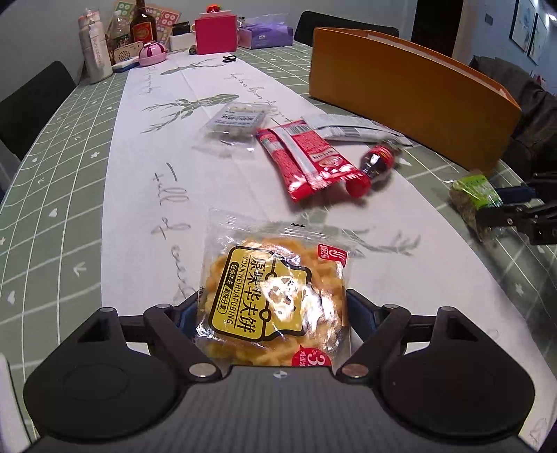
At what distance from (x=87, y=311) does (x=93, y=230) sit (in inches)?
3.22

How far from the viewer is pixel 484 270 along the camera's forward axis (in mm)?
180

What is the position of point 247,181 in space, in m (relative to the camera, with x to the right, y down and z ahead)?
(-0.031, -0.048, 0.236)

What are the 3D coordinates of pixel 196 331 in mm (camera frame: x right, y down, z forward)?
(-40, 47, 113)

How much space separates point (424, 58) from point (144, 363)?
36.4 centimetres

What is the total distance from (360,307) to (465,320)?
0.171ft

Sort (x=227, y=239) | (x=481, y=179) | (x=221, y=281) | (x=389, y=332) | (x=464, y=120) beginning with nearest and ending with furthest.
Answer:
(x=389, y=332), (x=221, y=281), (x=227, y=239), (x=481, y=179), (x=464, y=120)

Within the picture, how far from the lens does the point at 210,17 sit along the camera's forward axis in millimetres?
527

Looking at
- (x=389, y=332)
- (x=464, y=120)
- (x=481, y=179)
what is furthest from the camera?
(x=464, y=120)

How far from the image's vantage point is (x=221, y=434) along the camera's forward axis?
39 mm

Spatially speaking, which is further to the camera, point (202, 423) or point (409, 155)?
point (409, 155)

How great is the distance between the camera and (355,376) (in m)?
0.058

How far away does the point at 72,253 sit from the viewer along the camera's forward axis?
176 mm

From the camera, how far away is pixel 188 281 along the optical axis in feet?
0.556

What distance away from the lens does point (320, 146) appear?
0.773ft

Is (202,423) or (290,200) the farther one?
(290,200)

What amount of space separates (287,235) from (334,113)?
25.9 cm

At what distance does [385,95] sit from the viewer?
0.970 ft

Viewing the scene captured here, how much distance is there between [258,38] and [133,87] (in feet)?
1.323

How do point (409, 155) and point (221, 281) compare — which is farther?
point (409, 155)

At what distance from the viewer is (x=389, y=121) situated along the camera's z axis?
0.317m

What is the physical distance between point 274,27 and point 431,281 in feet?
2.677

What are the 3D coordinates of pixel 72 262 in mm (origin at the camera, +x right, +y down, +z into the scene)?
(-180, 25, 171)
